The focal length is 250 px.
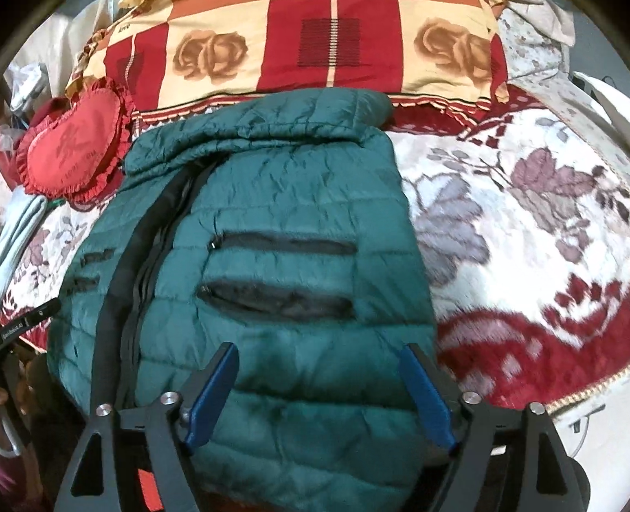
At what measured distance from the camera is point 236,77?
416 mm

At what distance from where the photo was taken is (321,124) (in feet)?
0.840

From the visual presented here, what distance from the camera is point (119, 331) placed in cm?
16.8

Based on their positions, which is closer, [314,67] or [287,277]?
[287,277]

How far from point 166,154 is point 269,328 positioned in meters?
0.315

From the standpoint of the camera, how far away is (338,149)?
24.9cm

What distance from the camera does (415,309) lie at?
5.27 inches

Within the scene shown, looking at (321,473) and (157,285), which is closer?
(321,473)

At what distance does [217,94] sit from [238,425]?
571 mm

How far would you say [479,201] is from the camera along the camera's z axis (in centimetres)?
21.9

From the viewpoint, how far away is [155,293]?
0.173 m

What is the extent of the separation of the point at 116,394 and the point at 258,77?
1.829ft

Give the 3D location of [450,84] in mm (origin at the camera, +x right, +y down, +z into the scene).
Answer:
(259, -345, 354)

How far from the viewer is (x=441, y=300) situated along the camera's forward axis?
16.4 cm

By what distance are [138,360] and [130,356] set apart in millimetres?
14

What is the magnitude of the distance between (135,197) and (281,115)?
0.232 metres

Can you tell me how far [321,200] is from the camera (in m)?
0.198

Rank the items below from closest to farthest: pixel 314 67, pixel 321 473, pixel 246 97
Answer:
pixel 321 473
pixel 314 67
pixel 246 97

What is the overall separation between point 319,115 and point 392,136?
0.128m

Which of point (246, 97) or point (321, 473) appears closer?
point (321, 473)

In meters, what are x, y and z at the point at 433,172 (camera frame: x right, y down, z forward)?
(0.134, -0.099, 0.254)

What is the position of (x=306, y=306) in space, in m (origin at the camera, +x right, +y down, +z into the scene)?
(-0.005, 0.030, 0.150)

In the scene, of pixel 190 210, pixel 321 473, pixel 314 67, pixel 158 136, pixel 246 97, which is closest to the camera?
pixel 321 473
